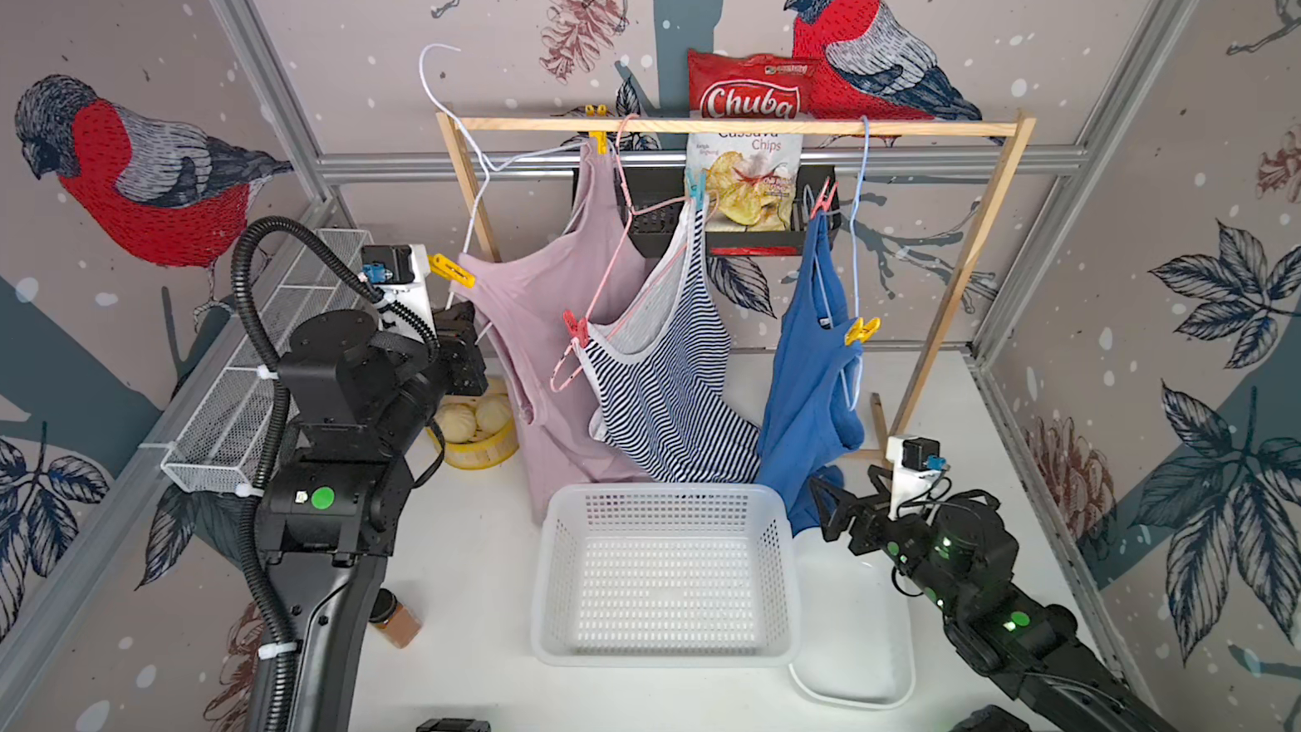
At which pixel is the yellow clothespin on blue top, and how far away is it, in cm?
(861, 331), 63.6 cm
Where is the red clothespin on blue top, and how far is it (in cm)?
(824, 200), 79.9 cm
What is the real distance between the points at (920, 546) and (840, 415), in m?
0.198
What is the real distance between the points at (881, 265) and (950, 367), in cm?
25.1
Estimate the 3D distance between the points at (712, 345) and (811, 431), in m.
0.276
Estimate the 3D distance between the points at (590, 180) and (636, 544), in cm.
54.9
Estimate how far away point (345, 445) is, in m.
0.441
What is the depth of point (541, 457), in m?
0.846
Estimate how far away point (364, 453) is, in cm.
44.5
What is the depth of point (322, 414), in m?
0.422
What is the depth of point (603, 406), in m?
0.775
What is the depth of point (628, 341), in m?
0.815
